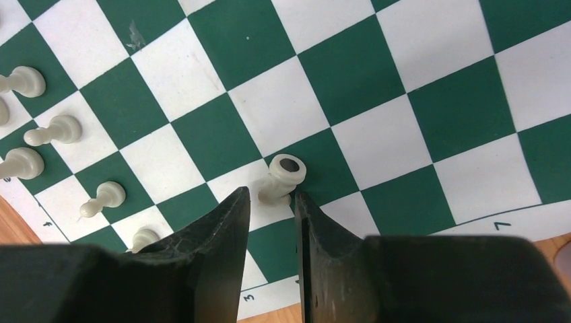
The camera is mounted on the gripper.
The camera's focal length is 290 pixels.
Tell me whether the surface at (481, 130) is closer to the camera than the surface at (93, 212). True or false?
True

how far away is the surface at (470, 291) from the camera in this shot
Measure in cm. Reply in plain English.
The camera is 3.0 centimeters from the surface at (470, 291).

What's the camera depth reading for the surface at (291, 266)? Measure in cm. Reply in plain English.
Somewhere near 17.1 centimeters.

From the camera, how far is the surface at (74, 13)? Measure in cm. Reply in plain English.
Depth: 13.8 centimeters.

If I'm looking through this camera, how far away is the surface at (269, 46)? Measure in cm. Reply in plain English.
Close to 13.1 centimeters.

Estimate the distance from the camera to the surface at (141, 81). Measure in cm. Reply in plain English.
Roughly 14.5 centimeters from the viewpoint.

